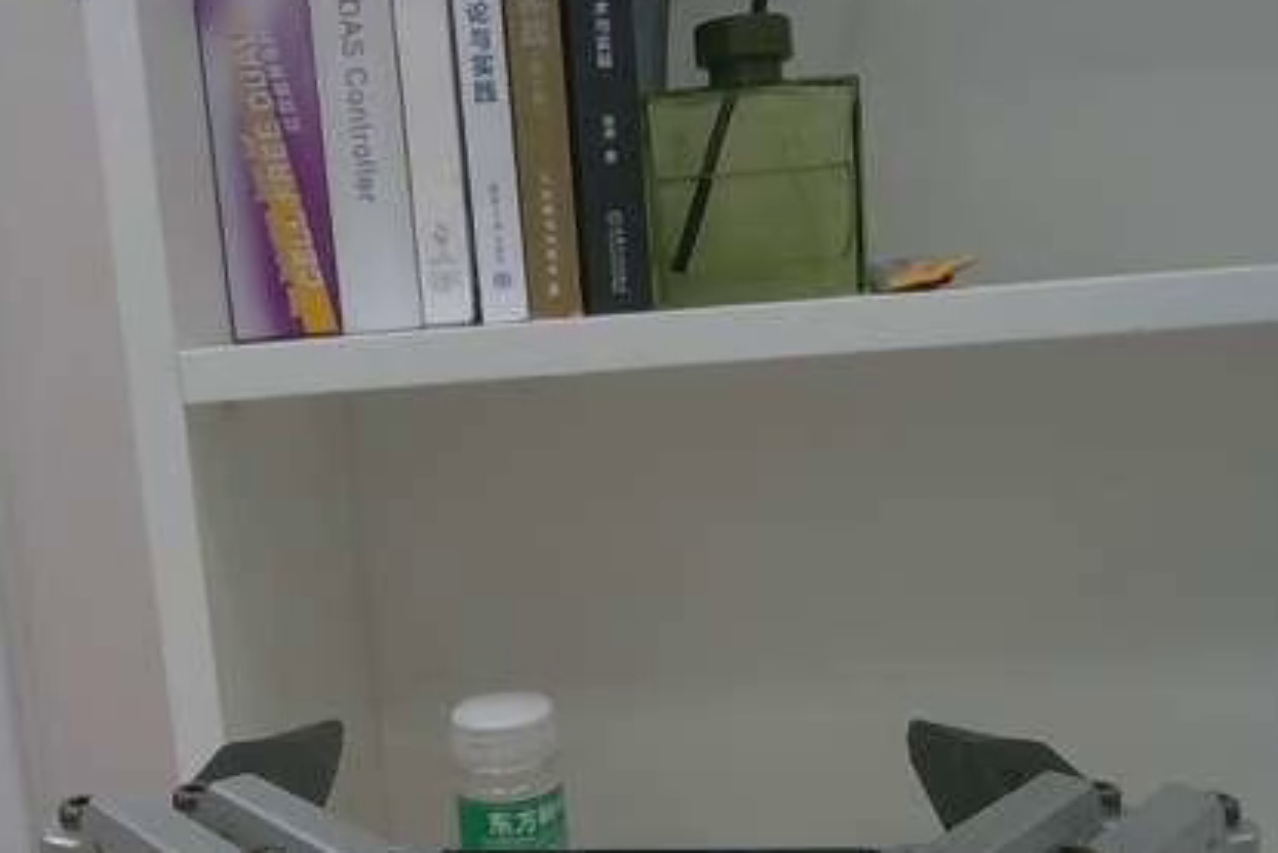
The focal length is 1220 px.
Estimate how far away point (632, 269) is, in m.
0.45
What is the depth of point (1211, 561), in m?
0.64
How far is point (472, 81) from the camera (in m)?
0.44
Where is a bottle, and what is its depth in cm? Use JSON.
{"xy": [503, 734], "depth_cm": 44.3}
